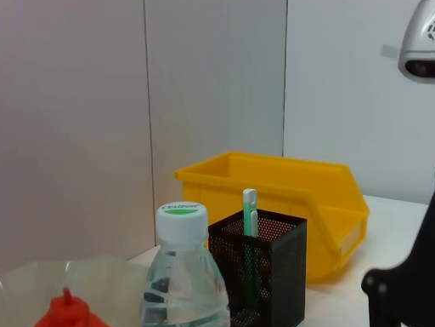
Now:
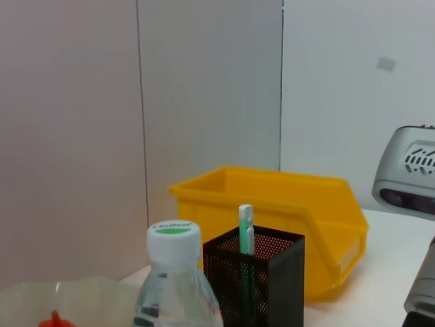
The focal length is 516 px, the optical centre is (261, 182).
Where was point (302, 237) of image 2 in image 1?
[305, 220]
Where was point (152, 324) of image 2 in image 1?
[162, 299]
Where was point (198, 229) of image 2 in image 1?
[205, 210]
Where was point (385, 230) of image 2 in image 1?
[386, 215]
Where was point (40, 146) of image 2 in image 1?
[50, 130]
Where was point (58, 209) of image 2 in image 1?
[67, 192]
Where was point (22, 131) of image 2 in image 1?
[33, 115]
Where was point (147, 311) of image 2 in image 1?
[157, 287]
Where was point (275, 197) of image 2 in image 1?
[278, 182]
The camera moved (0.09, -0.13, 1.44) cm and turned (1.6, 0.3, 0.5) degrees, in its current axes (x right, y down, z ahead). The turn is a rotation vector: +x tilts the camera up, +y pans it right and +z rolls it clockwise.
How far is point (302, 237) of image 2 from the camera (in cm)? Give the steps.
Match in image 1: (305, 220)
Lens distortion: small
With the camera's turn undone = (305, 220) rotated by (-1.6, -0.3, -0.5) degrees = (303, 234)
Shift in y = 234 - 237 = -3 px, too small to triangulate
Depth by eye ≈ 49.7 cm
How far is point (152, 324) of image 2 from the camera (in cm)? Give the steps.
Match in image 1: (162, 299)
Lens distortion: small
With the camera's turn undone = (162, 299) rotated by (-1.6, -0.3, -0.5) degrees = (160, 315)
Shift in y = 315 - 324 = -9 px, too small to triangulate
Depth by eye ≈ 30.1 cm
